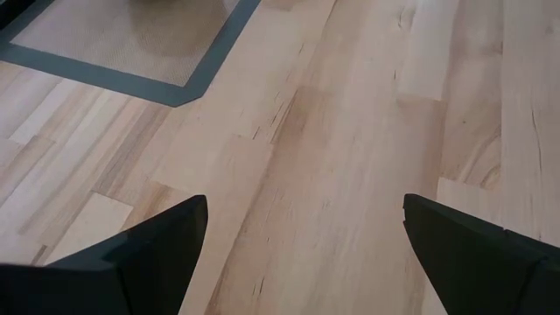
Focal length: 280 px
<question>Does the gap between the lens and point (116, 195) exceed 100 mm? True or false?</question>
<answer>true</answer>
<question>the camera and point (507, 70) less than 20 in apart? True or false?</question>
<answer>true</answer>
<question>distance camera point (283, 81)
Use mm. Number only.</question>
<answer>293</answer>
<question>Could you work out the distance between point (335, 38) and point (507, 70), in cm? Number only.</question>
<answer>18.2</answer>
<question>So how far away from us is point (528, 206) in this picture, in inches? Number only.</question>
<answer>8.8</answer>
